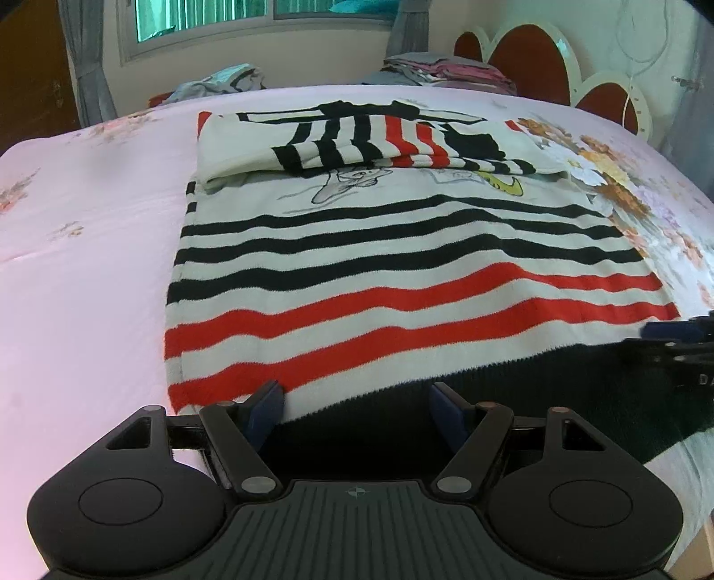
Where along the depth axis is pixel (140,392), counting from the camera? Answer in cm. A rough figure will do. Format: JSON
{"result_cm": 15}
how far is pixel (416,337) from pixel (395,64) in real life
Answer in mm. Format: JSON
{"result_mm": 1551}
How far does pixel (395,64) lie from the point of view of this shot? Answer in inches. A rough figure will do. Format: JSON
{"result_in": 48}
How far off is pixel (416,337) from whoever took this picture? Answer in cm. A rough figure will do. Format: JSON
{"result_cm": 18}
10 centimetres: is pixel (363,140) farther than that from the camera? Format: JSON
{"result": true}
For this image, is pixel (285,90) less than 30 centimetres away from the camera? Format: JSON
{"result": false}
